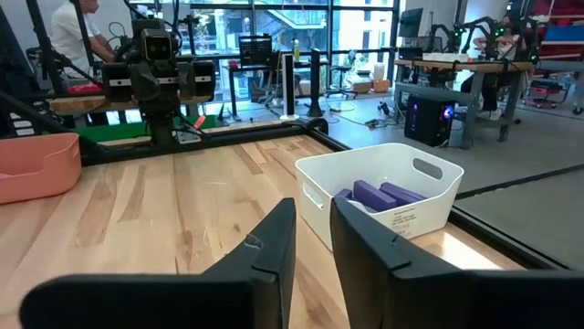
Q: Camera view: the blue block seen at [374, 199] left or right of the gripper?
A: right
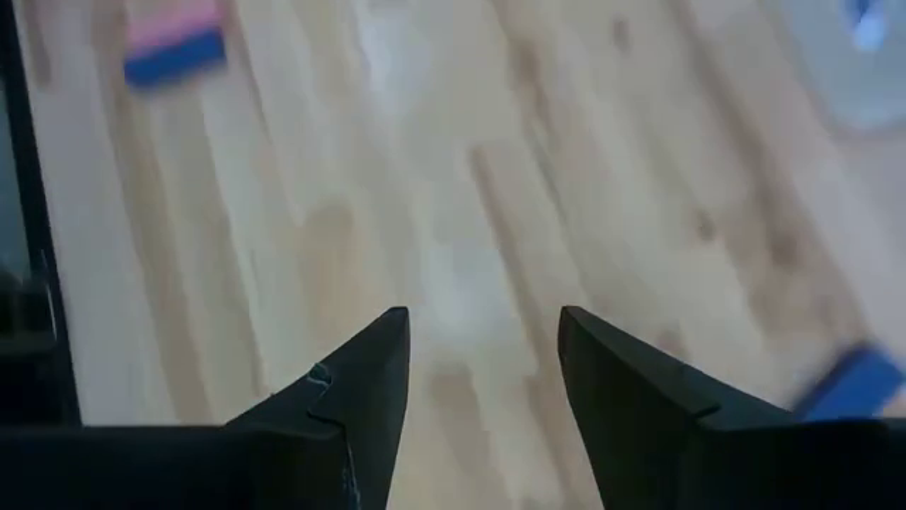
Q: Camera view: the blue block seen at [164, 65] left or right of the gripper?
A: left
